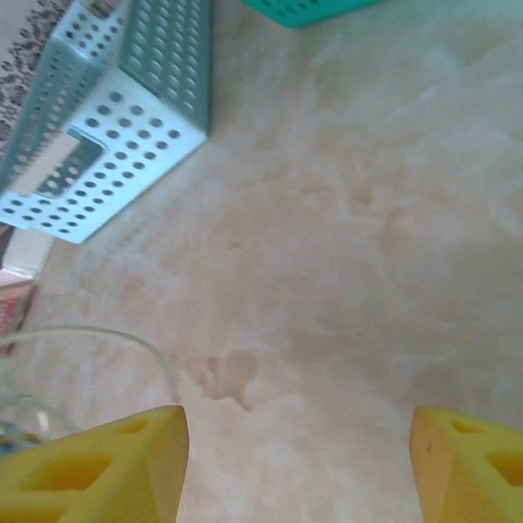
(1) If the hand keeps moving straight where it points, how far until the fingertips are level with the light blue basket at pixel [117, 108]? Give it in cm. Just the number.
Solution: 23.5
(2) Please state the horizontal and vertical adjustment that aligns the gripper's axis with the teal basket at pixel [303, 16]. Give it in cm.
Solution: right 0.4, up 9.8
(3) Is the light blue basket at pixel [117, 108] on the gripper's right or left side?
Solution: left
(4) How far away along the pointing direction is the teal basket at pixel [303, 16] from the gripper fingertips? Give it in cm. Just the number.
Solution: 25.5
